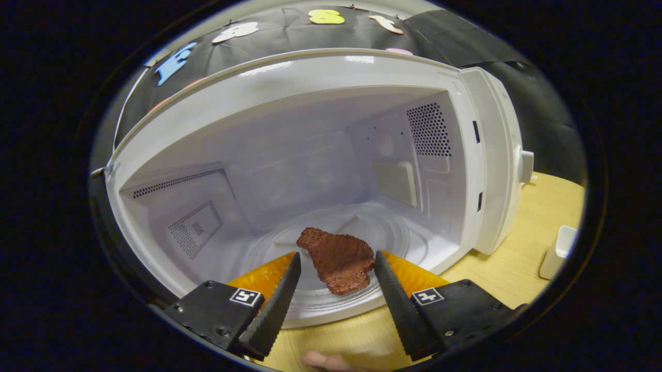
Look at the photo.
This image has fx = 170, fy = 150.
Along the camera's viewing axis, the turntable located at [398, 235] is 200 mm out.
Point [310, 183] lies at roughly 369 mm from the camera.
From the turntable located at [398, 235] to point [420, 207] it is 51 mm.
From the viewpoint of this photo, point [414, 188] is 190 mm away.
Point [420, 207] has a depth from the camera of 189 mm.
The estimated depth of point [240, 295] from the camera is 62 mm.
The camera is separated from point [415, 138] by 159 mm.
